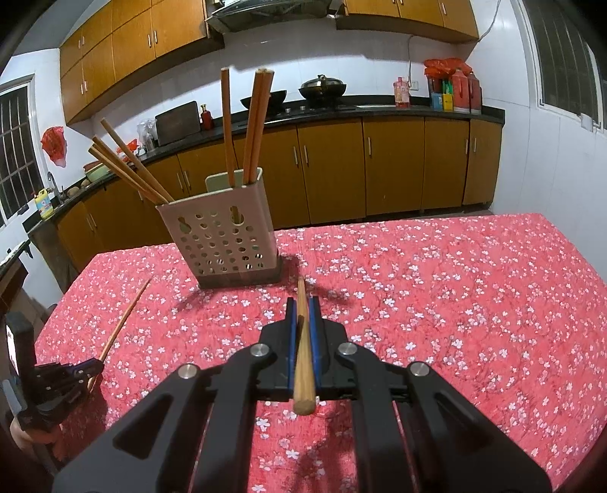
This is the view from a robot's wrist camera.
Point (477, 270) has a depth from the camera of 27 centimetres.
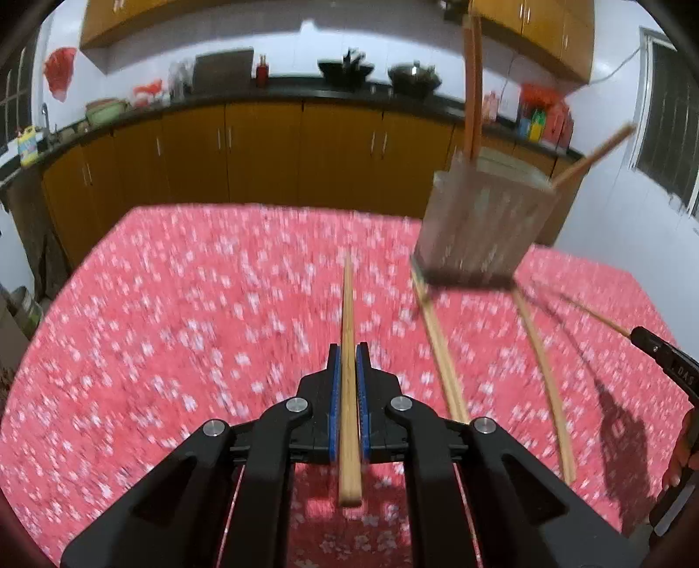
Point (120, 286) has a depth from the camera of 22 centimetres.
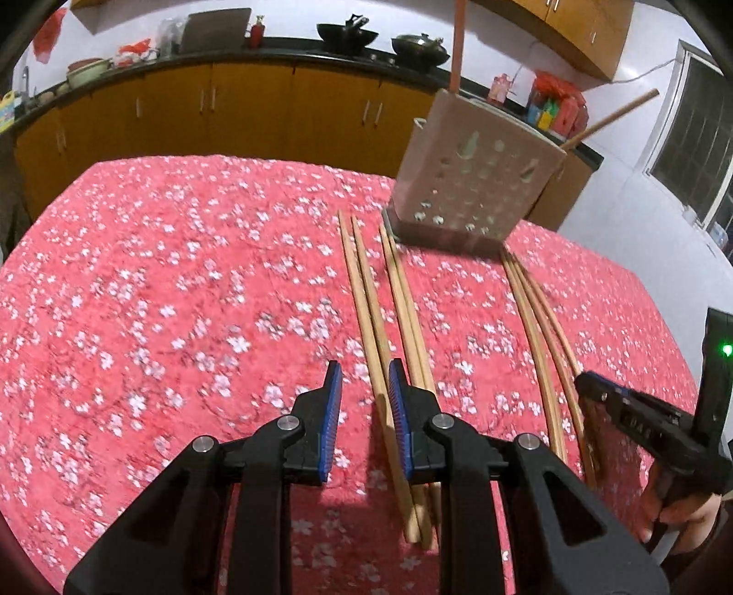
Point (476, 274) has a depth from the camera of 26 centimetres.
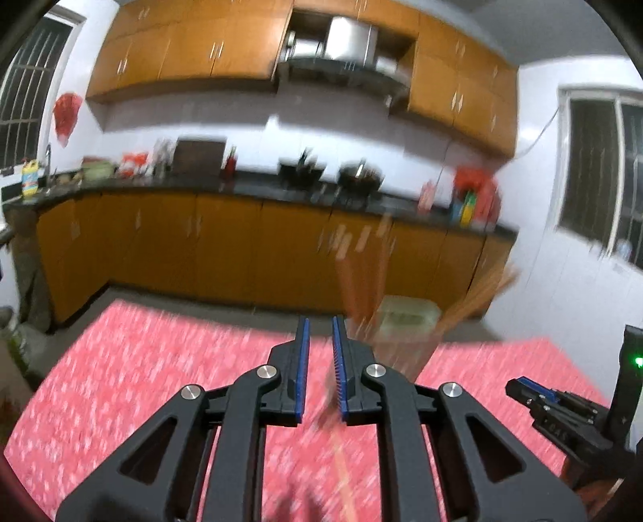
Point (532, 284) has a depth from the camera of 137 centimetres.
